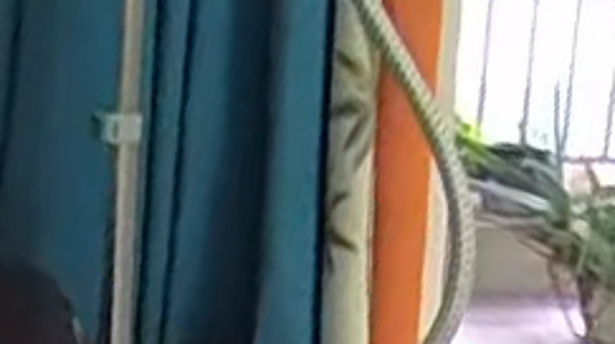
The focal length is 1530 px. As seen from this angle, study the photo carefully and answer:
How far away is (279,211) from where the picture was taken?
67.52 inches

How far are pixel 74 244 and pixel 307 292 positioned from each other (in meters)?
0.299

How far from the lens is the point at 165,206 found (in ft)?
5.326

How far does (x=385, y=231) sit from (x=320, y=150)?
0.392ft

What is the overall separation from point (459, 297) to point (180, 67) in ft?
1.255

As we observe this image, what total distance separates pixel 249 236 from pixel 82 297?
20.1cm

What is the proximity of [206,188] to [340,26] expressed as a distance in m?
0.226

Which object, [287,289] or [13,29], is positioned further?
[287,289]

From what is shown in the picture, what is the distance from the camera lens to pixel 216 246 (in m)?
1.665

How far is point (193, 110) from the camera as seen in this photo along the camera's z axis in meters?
1.626

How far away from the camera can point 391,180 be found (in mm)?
1630

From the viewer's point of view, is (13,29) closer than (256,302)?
Yes

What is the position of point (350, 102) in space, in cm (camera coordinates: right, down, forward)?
(4.8, -7.8, 172.1)

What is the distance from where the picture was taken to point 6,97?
1.524 m

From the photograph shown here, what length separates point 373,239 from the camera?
66.70 inches

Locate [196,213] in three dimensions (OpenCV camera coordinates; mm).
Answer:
(-120, 45, 1638)

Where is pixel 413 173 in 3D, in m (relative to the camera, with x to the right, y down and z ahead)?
(0.109, 0.002, 1.584)

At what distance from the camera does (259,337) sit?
5.559ft

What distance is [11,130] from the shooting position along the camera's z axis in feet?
5.032

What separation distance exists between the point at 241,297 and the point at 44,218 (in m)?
0.256
